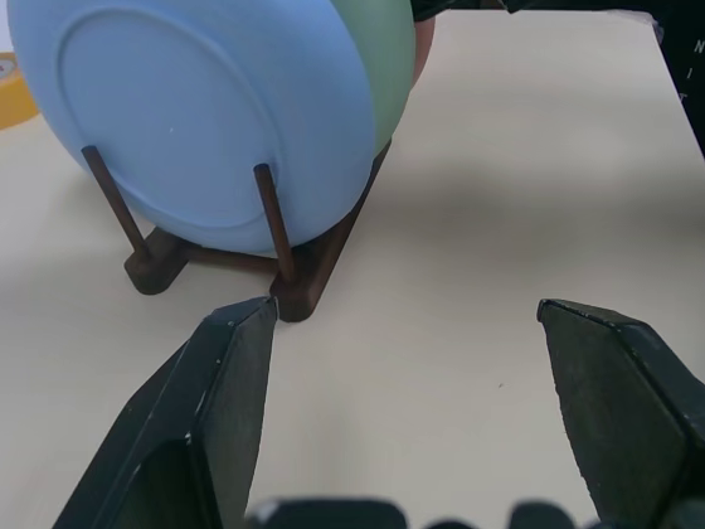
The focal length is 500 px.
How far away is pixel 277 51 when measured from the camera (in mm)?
186

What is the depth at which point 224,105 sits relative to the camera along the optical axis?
0.673ft

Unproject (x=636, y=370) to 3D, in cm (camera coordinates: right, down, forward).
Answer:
(4.0, 1.5, 6.7)

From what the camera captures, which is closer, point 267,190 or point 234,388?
point 234,388

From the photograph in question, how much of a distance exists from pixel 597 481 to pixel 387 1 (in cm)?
20.0

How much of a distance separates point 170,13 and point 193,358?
159 mm

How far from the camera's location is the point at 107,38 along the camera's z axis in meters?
0.198

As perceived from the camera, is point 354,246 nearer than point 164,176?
No

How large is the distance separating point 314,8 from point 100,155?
133 mm

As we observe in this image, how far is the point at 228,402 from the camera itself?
0.227 feet

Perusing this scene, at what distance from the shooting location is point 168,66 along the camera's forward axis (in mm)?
199

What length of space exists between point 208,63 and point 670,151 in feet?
1.078

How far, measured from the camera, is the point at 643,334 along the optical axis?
72 millimetres

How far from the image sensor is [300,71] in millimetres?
191

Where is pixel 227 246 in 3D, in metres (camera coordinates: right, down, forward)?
(-0.069, -0.010, 0.278)

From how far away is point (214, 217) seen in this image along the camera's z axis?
0.844ft

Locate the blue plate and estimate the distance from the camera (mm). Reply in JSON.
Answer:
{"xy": [205, 92], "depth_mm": 203}

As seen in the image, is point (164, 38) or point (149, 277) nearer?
point (164, 38)
